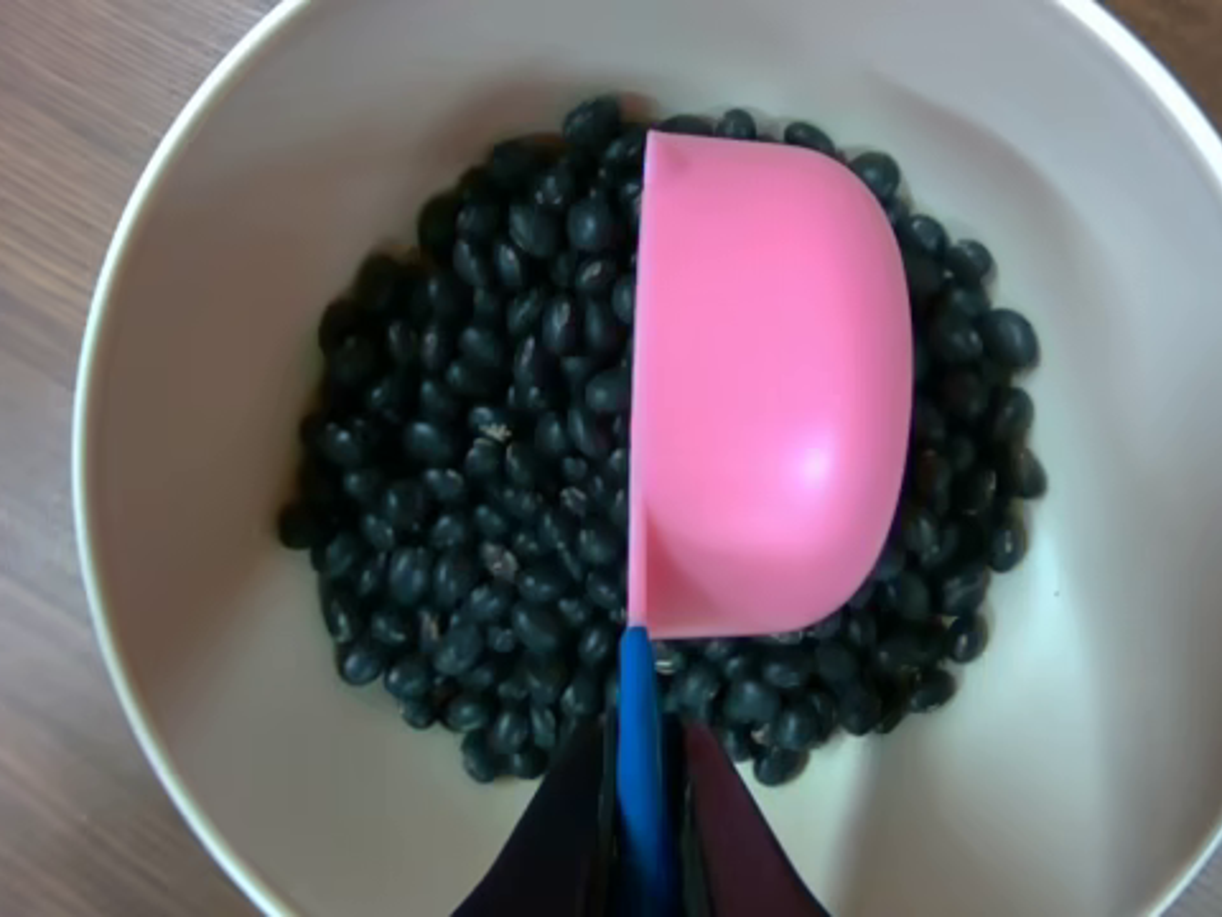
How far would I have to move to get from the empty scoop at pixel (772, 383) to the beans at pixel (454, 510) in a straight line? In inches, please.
Best guess: 3.2 inches.
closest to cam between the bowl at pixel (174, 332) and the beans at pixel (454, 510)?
The bowl is closest.
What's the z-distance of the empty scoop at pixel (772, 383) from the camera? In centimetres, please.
About 10.6 centimetres.
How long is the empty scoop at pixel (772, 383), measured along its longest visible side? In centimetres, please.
I'd put the empty scoop at pixel (772, 383) at 7.1 centimetres.
